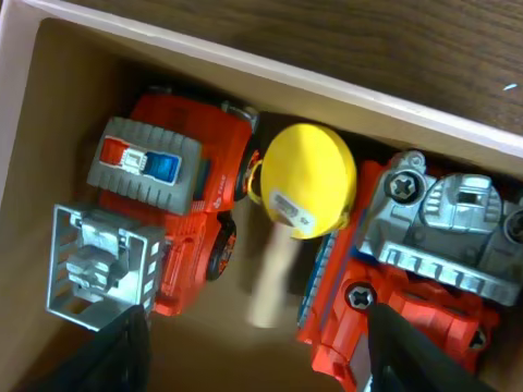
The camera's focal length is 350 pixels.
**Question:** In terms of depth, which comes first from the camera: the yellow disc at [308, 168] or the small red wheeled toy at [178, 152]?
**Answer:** the small red wheeled toy

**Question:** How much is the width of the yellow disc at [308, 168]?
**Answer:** about 4.5 cm

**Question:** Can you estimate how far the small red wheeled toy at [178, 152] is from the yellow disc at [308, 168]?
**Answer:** about 6.2 cm

